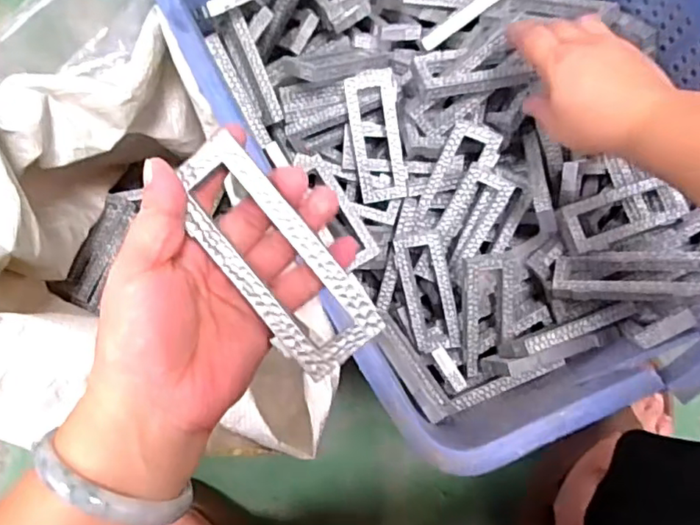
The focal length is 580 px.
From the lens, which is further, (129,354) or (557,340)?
(557,340)

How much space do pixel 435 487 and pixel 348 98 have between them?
43.5 centimetres

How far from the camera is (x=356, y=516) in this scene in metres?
0.67

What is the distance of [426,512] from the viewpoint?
0.67 meters

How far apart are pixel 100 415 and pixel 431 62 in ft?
1.35

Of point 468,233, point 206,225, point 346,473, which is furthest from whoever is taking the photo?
point 346,473

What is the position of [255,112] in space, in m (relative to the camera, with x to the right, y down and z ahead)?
(-0.093, -0.144, 0.558)

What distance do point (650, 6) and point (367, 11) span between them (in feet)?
0.80

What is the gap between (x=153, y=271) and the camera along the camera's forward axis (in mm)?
225

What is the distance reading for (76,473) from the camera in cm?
20.6

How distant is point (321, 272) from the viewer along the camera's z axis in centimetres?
25.5

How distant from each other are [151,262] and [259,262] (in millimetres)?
62

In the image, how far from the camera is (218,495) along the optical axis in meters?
0.64

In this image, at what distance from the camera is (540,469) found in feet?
2.00

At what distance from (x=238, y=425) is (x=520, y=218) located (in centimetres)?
31.4

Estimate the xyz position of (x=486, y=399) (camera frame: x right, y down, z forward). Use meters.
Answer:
(0.120, 0.125, 0.537)

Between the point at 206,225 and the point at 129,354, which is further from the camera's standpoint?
the point at 206,225

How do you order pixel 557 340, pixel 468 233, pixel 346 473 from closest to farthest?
1. pixel 557 340
2. pixel 468 233
3. pixel 346 473

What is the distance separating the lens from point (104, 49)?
530 mm

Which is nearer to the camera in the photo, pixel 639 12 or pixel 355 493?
pixel 639 12

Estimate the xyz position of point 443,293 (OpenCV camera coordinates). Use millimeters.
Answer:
(82, 29, 540)

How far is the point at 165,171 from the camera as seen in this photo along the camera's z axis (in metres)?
0.24

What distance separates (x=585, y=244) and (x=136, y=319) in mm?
399
